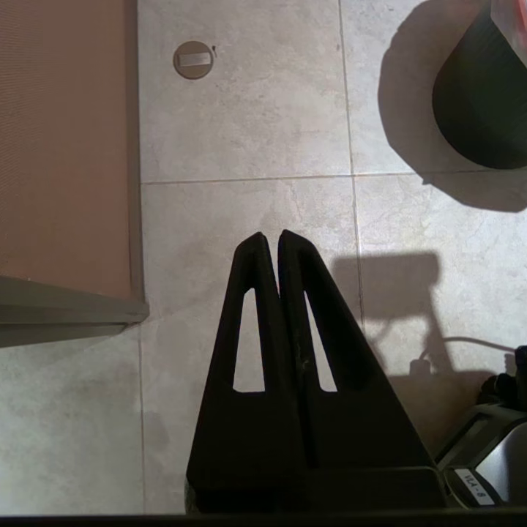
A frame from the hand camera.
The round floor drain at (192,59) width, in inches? Approx. 2 inches.
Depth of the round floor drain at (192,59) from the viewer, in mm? Approx. 708 millimeters.
